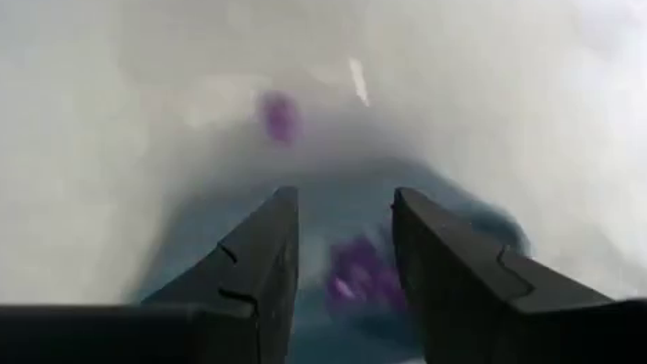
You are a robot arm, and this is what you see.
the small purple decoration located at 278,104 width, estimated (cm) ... 1.6
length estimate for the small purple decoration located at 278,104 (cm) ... 2.4
